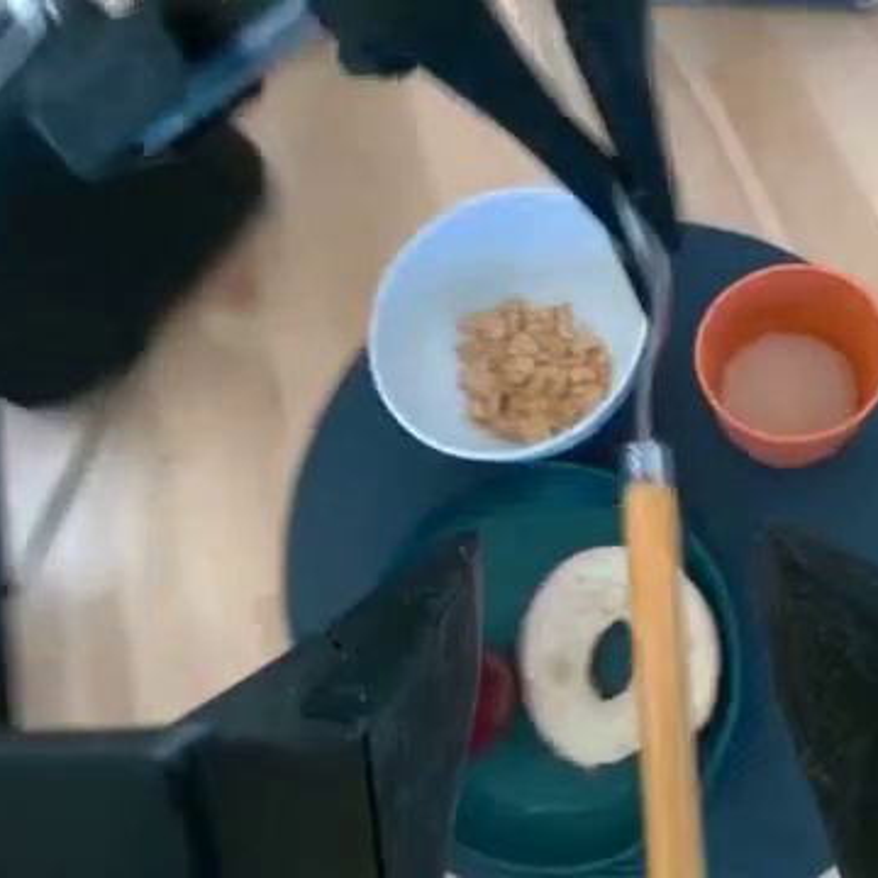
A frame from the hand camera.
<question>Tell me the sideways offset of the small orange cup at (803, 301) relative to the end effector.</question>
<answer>right 112 millimeters</answer>
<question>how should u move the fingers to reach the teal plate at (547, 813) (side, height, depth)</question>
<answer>left 3 millimeters, down 261 millimeters and forward 212 millimeters</answer>
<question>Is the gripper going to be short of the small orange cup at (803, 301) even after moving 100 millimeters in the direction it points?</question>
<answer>yes</answer>
